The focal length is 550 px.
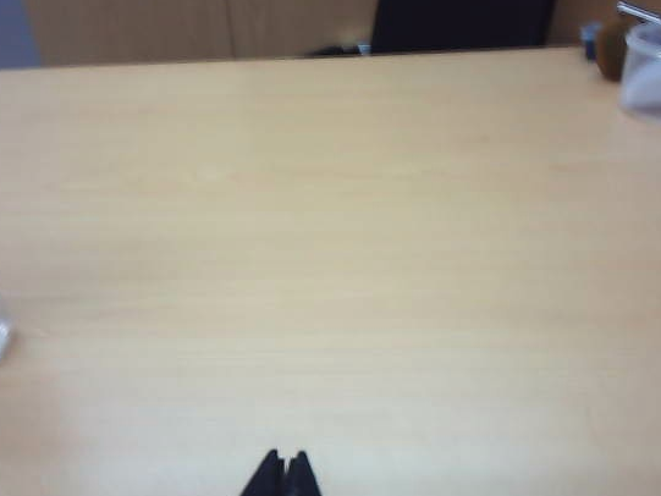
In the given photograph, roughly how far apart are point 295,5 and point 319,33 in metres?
0.089

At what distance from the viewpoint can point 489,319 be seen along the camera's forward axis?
1.063 ft

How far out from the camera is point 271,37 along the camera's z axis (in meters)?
1.457

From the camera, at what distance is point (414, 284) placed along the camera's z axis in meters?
0.357

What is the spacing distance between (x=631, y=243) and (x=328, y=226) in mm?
215

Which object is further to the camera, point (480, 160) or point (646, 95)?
point (646, 95)

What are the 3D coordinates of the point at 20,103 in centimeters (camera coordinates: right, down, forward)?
(-40.3, -18.8, 73.7)

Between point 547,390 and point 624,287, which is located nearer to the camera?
point 547,390

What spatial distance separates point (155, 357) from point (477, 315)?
7.36 inches

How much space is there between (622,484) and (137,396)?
0.759 feet

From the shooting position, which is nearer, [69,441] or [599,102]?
[69,441]

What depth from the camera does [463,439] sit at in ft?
0.834

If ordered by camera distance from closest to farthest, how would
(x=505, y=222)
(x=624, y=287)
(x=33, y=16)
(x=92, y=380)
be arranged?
(x=92, y=380)
(x=624, y=287)
(x=505, y=222)
(x=33, y=16)

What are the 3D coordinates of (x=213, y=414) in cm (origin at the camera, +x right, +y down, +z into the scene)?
(-5.8, 8.3, 27.6)

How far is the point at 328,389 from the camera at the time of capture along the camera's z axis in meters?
0.285

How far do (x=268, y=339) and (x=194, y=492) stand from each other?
3.90 inches

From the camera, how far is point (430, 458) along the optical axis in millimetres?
246

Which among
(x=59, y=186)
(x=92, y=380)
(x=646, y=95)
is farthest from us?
(x=646, y=95)

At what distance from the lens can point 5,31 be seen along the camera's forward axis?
195.5cm

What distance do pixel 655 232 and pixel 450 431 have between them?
0.242 meters

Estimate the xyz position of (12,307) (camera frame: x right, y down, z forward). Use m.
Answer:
(-0.204, 0.038, 0.362)

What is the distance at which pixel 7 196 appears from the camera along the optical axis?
50.1 centimetres

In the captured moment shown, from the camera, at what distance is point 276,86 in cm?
74.0
